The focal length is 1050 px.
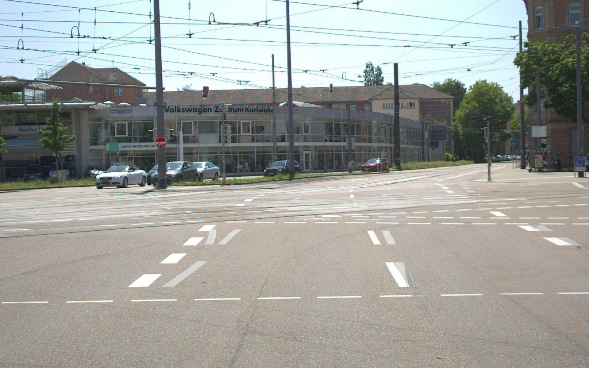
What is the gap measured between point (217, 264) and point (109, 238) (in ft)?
16.8

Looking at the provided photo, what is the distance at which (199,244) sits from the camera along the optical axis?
62.3 ft

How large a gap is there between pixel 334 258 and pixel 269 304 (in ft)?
16.4

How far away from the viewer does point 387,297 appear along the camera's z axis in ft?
39.4

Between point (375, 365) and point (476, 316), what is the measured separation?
302cm

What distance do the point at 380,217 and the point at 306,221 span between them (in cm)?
220

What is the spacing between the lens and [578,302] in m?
11.5

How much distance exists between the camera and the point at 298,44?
7724 cm

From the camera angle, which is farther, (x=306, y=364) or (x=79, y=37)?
(x=79, y=37)

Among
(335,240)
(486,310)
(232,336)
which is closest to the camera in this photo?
(232,336)

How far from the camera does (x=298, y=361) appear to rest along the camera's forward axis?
814cm

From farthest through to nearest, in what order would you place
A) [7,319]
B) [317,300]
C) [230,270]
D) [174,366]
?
[230,270] > [317,300] > [7,319] > [174,366]

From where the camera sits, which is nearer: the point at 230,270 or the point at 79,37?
the point at 230,270

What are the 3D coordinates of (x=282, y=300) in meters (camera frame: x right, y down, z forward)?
(-0.11, 1.34, 11.78)

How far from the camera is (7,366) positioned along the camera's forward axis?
8016mm

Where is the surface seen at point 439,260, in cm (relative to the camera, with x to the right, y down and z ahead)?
(227, 124, 1627)

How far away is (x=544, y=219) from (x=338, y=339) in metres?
16.6

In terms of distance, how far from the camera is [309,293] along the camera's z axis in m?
12.4

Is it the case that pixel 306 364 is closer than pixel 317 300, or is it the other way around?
pixel 306 364

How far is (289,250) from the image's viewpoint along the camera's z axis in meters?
17.9

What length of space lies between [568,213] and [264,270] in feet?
45.7

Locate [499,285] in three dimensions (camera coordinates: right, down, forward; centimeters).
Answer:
(258, 131, 1311)

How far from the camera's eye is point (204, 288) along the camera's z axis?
13.0 m
